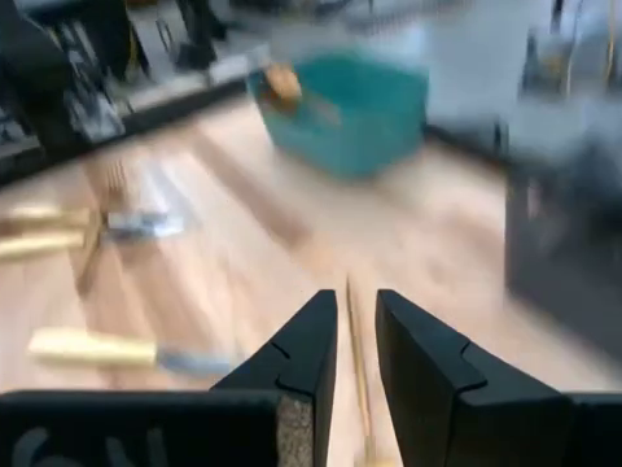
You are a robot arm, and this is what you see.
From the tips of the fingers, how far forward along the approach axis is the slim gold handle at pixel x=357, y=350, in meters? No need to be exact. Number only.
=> 0.15
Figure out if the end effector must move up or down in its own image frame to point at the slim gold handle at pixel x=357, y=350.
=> down
